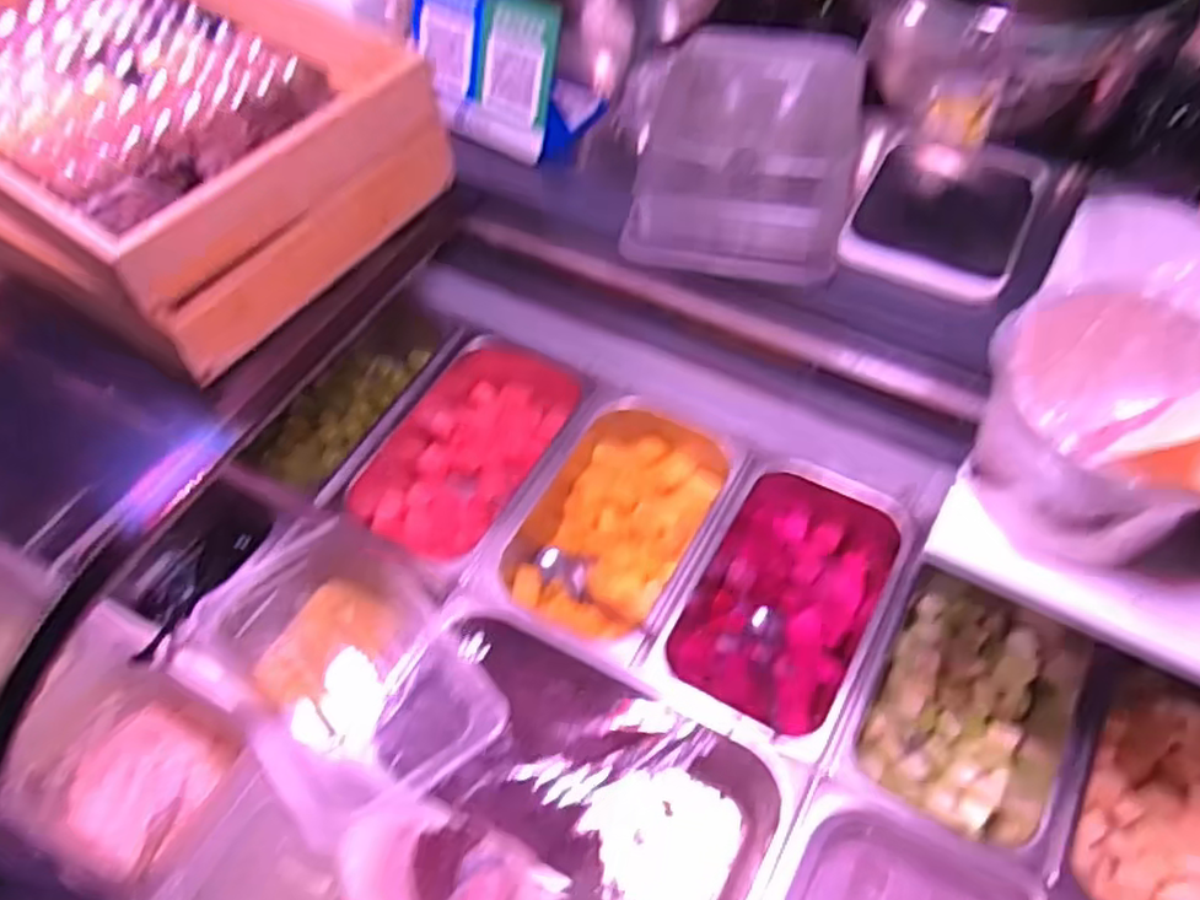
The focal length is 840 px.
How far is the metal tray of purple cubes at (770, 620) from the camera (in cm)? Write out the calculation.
Opposite edges: (840, 490), (731, 709)
Actual span ≈ 21.7 cm
Span in the image = √((840 − 731)² + (709 − 490)²) = 245 px
Depth = focal length × actual span / span in the image = 840 × 21.7 / 245 = 74.4 cm
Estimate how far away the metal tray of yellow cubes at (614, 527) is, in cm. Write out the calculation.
Opposite edges: (666, 413), (559, 632)
Actual span ≈ 22.8 cm
Span in the image = √((666 − 559)² + (632 − 413)²) = 244 px
Depth = focal length × actual span / span in the image = 840 × 22.8 / 244 = 78.5 cm
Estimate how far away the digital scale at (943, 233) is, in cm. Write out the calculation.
Opposite edges: (862, 188), (1025, 243)
Actual span ≈ 14.2 cm
Span in the image = √((1025 − 862)² + (243 − 188)²) = 172 px
Depth = focal length × actual span / span in the image = 840 × 14.2 / 172 = 69.3 cm
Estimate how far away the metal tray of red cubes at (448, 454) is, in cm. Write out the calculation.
Opposite edges: (534, 351), (392, 543)
Actual span ≈ 23.7 cm
Span in the image = √((534 − 392)² + (543 − 351)²) = 239 px
Depth = focal length × actual span / span in the image = 840 × 23.7 / 239 = 83.3 cm
